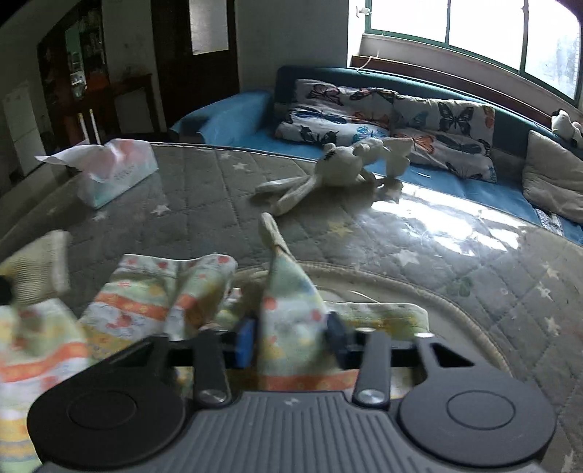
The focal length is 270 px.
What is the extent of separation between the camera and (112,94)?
158.4cm

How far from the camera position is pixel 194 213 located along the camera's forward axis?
291 millimetres

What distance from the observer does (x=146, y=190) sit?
338 mm

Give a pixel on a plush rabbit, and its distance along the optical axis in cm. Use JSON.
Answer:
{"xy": [328, 174], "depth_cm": 30.9}

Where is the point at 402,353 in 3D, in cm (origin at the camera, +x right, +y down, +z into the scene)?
(3.9, 3.5, 8.5)

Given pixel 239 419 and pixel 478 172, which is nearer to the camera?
pixel 239 419

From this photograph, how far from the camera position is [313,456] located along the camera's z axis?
3.8 centimetres

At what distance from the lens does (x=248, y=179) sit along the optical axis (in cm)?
34.5

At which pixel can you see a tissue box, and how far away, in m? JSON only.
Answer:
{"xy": [116, 170], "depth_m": 0.316}

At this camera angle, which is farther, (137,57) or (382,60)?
(137,57)

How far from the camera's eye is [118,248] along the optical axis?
251 millimetres

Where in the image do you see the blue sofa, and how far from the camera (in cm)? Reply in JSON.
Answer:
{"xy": [233, 112], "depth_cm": 117.1}

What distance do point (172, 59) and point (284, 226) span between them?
247.7 cm

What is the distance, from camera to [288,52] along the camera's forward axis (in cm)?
137.9

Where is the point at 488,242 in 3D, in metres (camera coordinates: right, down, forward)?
(0.229, -0.012, 0.253)

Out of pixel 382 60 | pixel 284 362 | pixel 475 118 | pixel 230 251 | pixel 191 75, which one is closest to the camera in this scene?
pixel 284 362

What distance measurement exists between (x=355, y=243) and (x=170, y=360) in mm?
208

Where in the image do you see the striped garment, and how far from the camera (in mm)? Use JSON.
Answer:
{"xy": [153, 302], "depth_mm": 197}

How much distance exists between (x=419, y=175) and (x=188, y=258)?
1.088m

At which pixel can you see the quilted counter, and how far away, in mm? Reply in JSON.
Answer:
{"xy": [455, 262], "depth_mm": 232}

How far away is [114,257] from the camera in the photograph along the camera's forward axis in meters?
0.241

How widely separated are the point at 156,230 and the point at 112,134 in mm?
2976
